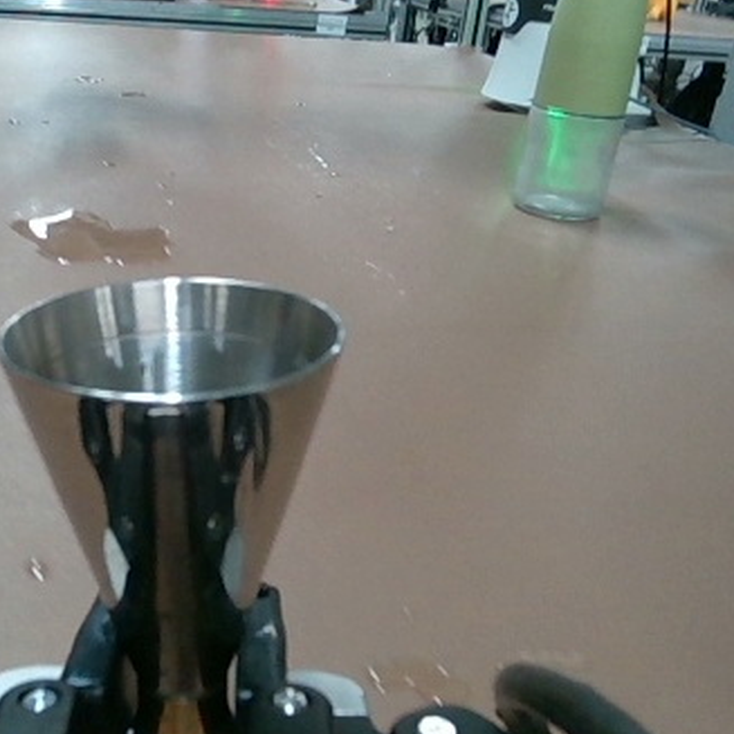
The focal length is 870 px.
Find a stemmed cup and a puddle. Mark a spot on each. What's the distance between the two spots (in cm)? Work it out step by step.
Stemmed cup: at (169, 441), depth ≈ 10.8 cm
Puddle: at (88, 234), depth ≈ 58.8 cm
Gap across the image ≈ 12.5 cm
Depth gap = 58.8 - 10.8 = 48.0 cm
Distance = √(gap across the image² + depth gap²) = √(12.5² + 48.0²) = 49.6 cm
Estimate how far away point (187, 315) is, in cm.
14.3
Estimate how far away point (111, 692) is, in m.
0.13
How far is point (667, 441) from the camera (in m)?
0.39
